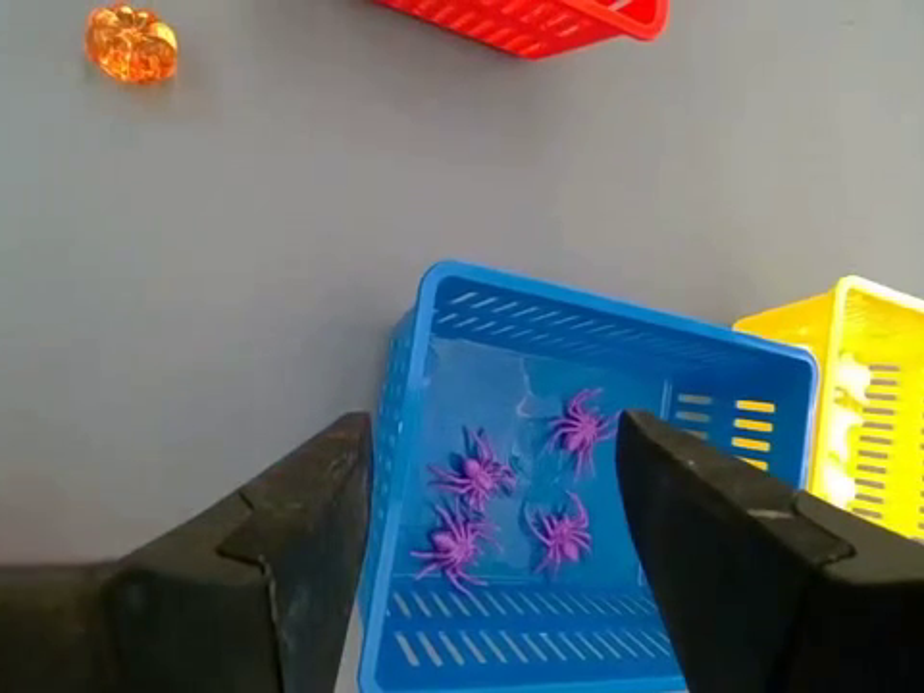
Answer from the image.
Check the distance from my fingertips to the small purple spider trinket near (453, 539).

approximately 11.9 cm

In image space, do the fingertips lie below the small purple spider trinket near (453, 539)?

no

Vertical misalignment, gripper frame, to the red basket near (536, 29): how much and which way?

8.1 cm up

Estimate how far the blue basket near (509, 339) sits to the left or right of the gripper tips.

1.6 cm right

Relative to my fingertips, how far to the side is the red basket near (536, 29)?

2.3 cm right

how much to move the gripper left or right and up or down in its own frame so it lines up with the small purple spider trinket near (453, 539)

0.3 cm left, 8.4 cm down

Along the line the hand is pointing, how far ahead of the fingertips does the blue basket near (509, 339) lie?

approximately 11.1 cm

